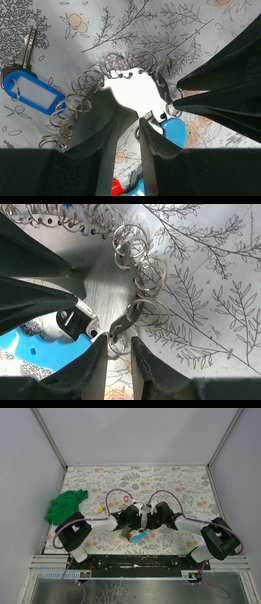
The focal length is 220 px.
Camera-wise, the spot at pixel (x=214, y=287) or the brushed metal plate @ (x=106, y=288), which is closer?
spot at pixel (x=214, y=287)

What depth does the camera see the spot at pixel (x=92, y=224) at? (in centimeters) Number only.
15.7

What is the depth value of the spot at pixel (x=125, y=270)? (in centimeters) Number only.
15.3

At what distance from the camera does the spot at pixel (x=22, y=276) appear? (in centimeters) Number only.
14.7

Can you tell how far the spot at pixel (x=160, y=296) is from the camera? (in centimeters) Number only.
15.0

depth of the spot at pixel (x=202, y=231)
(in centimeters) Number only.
13.5

